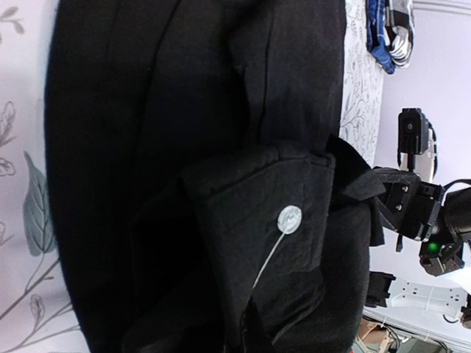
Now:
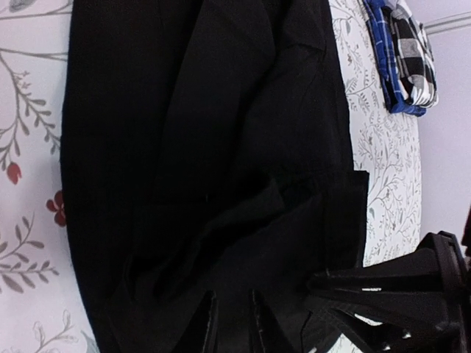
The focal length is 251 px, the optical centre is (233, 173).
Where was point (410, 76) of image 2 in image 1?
[395, 27]
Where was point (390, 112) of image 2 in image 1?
[369, 53]
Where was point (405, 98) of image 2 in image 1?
[386, 44]
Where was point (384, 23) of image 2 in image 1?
out of view
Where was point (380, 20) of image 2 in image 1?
out of view
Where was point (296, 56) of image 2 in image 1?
out of view
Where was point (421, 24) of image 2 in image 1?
out of view
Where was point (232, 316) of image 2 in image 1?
on the gripper
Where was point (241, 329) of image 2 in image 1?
on the gripper
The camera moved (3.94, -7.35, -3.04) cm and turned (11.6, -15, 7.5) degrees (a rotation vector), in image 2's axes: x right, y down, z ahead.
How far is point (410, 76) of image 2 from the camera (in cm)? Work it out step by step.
In image 1: (395, 27)
Lens distortion: too large to triangulate
Depth ≈ 32.1 cm
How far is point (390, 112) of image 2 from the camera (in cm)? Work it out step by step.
In image 1: (369, 53)
Lens distortion: too large to triangulate
Depth ≈ 35.7 cm
